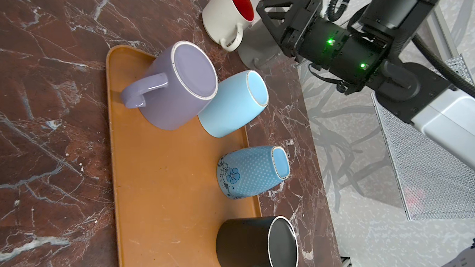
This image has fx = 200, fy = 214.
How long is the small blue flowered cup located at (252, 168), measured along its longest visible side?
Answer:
11.9 centimetres
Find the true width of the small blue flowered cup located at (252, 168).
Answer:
7.1 centimetres
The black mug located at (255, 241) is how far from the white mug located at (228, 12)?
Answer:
38.9 centimetres
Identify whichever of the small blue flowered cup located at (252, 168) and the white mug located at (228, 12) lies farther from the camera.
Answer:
the white mug
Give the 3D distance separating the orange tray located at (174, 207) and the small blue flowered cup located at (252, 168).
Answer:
13.0 centimetres
